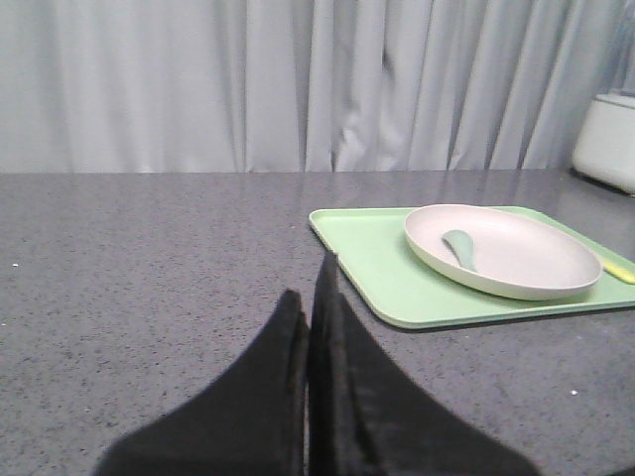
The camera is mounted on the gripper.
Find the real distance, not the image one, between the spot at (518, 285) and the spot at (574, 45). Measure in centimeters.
69.4 centimeters
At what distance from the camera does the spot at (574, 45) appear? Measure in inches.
37.8 inches
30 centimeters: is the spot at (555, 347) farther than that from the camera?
Yes
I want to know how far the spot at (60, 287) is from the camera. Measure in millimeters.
454 millimeters
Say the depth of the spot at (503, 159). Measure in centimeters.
103.1 centimeters
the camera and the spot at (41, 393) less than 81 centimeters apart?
Yes
